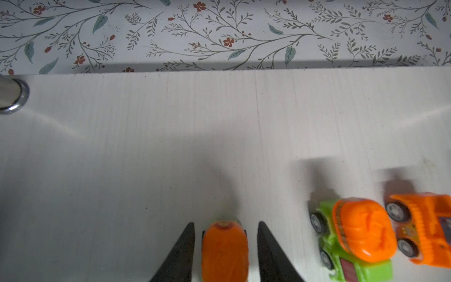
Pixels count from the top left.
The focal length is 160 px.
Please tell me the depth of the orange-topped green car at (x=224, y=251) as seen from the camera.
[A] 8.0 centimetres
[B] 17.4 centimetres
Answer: A
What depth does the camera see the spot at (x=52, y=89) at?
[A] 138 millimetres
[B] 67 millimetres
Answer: A
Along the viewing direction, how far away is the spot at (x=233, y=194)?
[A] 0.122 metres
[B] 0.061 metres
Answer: A
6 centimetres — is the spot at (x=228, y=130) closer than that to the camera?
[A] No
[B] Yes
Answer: A
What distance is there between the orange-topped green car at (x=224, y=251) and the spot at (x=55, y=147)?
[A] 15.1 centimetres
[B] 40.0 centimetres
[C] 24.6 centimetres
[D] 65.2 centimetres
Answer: A
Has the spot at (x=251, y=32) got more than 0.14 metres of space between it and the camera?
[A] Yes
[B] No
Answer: A
